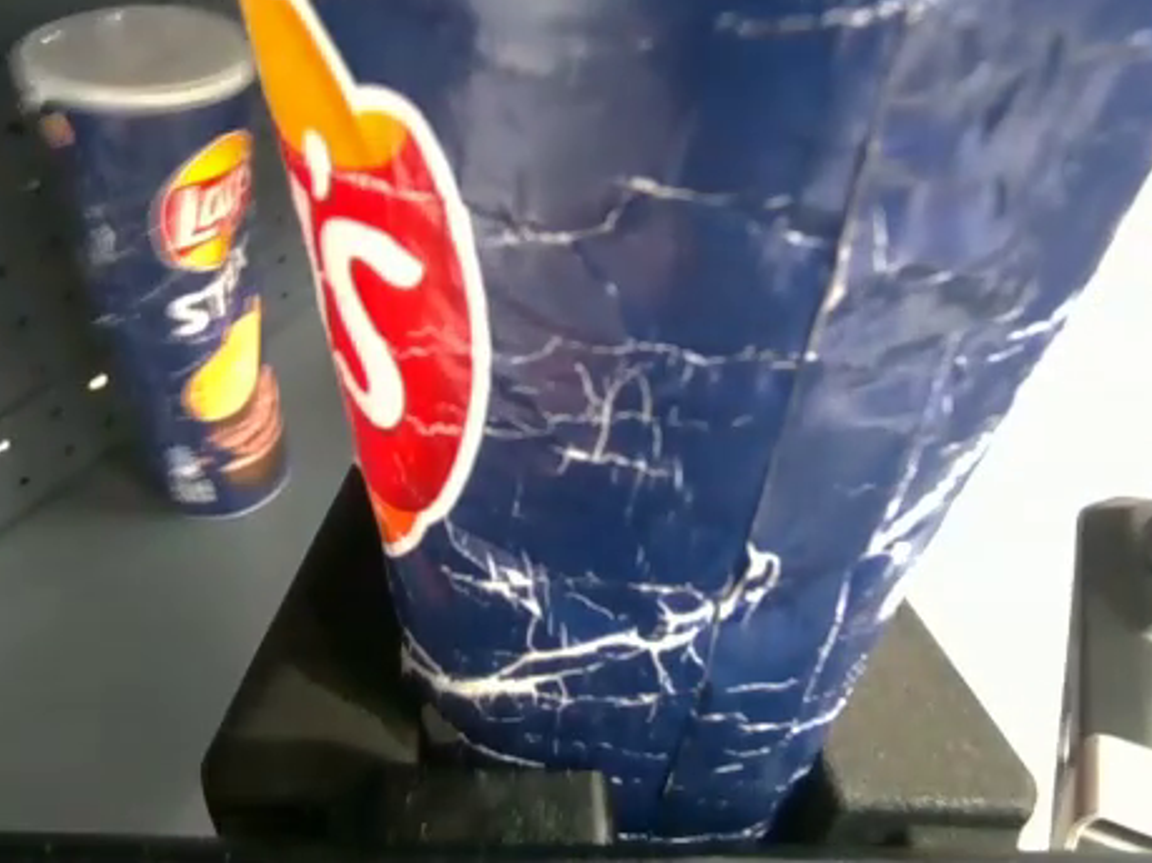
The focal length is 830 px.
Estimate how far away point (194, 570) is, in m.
0.356
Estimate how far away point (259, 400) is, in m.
0.348
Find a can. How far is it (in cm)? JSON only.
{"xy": [131, 74], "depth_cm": 24.7}
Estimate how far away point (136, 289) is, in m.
0.282
